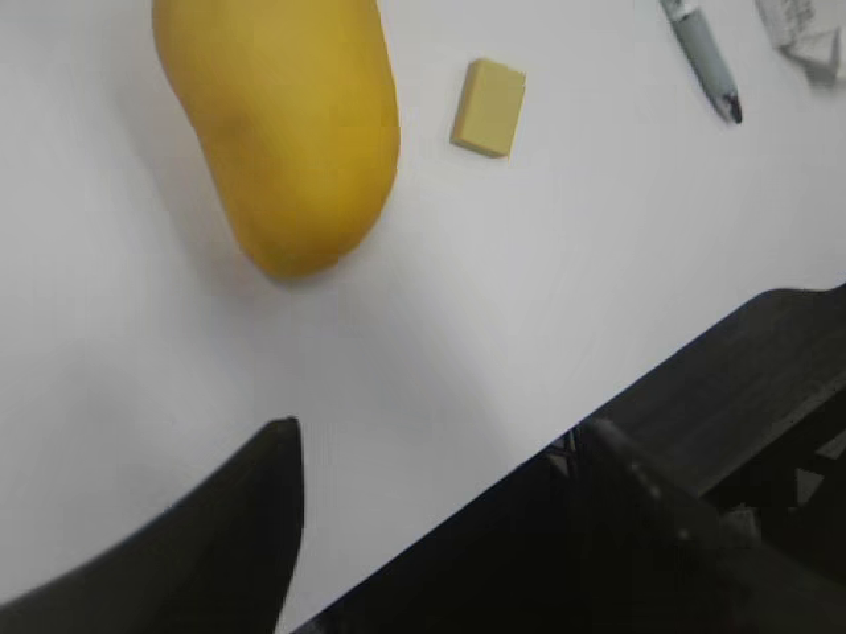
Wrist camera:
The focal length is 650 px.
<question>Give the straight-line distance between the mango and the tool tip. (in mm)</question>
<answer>100 mm.</answer>
